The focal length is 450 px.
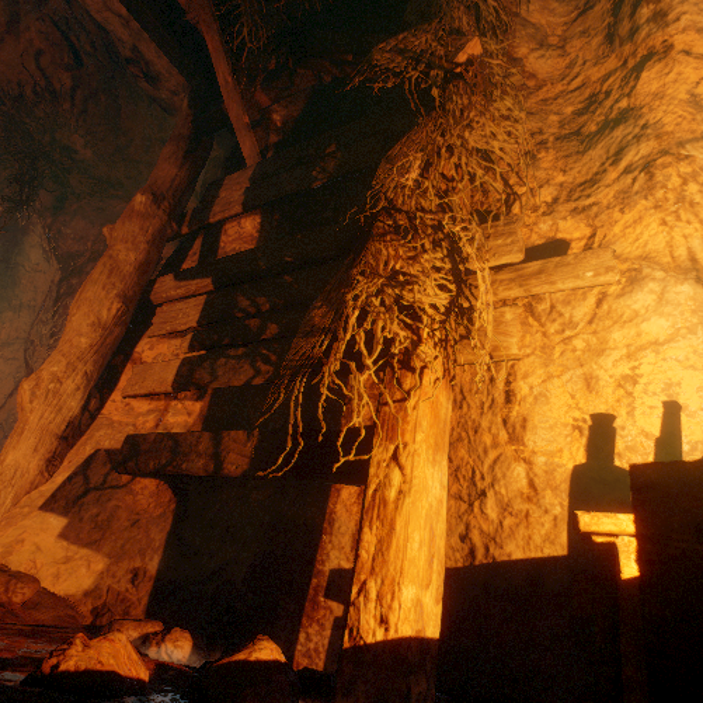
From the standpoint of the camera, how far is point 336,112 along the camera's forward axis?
12.8 ft

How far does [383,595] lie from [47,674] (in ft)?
2.93

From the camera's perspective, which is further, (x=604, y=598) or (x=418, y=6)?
(x=418, y=6)

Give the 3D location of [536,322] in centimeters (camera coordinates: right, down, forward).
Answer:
(88, -13, 210)

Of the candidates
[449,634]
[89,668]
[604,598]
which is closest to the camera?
[604,598]

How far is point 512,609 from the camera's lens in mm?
1753

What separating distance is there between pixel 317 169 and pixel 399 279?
183 cm

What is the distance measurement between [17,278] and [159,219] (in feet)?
11.9

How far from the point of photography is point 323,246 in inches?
108

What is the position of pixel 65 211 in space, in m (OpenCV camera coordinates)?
(-3.27, -1.58, 5.51)

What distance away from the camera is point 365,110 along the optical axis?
3667mm

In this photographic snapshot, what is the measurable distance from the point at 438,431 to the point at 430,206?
0.92m

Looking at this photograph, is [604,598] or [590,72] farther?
[590,72]

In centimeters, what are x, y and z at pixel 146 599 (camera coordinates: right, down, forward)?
(-107, 131, 232)

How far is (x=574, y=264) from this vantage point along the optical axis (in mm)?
1806

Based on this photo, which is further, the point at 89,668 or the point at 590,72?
the point at 590,72

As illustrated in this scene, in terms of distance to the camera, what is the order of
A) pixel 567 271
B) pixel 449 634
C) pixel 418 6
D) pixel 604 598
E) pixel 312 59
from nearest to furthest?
pixel 604 598
pixel 567 271
pixel 449 634
pixel 418 6
pixel 312 59

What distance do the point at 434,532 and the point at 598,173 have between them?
75.0 inches

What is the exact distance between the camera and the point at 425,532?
1357mm

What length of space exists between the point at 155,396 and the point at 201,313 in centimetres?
66

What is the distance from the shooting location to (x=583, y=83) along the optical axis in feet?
8.17

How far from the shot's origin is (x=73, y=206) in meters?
5.55

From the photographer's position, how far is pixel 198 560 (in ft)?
7.93
